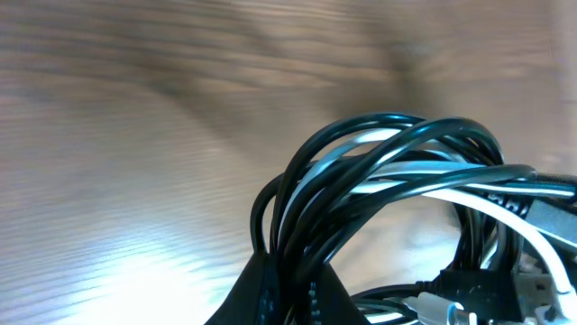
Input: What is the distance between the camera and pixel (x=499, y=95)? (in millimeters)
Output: 513 millimeters.
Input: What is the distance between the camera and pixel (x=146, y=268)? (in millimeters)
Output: 239 millimeters.
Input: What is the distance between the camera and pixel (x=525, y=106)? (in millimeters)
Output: 554 millimeters.
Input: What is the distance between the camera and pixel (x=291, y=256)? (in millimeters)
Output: 91 millimeters.
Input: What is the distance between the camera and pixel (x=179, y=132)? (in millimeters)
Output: 256 millimeters.
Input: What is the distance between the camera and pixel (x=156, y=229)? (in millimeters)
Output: 244 millimeters.
